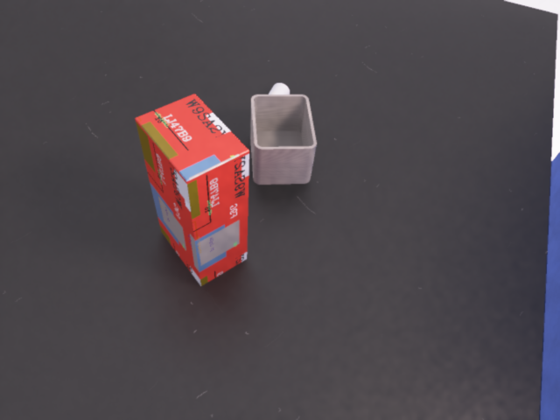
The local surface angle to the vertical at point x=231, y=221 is 0 deg.
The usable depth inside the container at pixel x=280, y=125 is 6.0 centimetres.
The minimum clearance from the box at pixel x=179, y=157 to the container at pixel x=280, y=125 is 7.2 centimetres.
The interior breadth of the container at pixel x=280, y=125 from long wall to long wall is 6.6 centimetres.
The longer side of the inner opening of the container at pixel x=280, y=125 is 8.9 centimetres.
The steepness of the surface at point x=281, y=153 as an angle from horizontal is 89 deg.
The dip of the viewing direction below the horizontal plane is 53 deg.
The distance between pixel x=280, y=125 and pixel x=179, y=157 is 28.3 centimetres.
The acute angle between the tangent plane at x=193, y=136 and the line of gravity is 90 deg.
